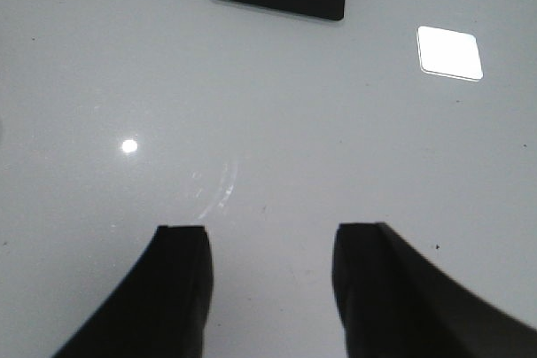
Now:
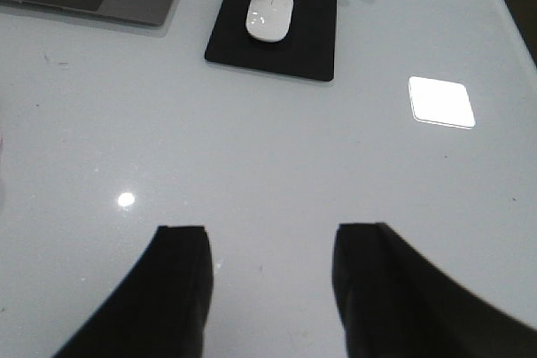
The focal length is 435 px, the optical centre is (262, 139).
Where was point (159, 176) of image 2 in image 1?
[161, 116]
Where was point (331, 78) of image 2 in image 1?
[341, 17]
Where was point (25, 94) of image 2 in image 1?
[20, 27]
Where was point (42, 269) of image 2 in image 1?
[43, 205]
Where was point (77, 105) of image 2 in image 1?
[74, 40]
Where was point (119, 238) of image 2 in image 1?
[120, 176]
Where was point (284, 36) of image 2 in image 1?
out of view
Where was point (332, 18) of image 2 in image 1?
out of view
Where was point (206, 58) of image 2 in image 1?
out of view
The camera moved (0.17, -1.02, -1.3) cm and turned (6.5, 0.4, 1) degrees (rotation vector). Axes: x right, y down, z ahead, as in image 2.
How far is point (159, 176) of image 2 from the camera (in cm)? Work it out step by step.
Match in image 1: (161, 116)
Lens distortion: small
With the camera's turn undone = (161, 116) rotated by (-6.5, -0.4, -1) degrees = (158, 167)
Disparity in y = 167 − 176 = -9 px, too small to triangulate
Estimated depth ≈ 42.5 cm
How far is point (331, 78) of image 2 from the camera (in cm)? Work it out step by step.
Match in image 1: (341, 17)
Lens distortion: small
With the camera's turn undone = (341, 17) rotated by (-6.5, -0.4, -1) degrees = (334, 68)
Disparity in y = 68 − 78 = -10 px
Pixels from centre = 68 − 139 = -71 px
Depth = (focal length × move down − pixels from centre × move ahead) / disparity = (435 × (-1.02) − (-71) × (-1.3)) / (-10) = (-443.7 − 92.3) / (-10) = -536 / (-10) = 53.6 cm
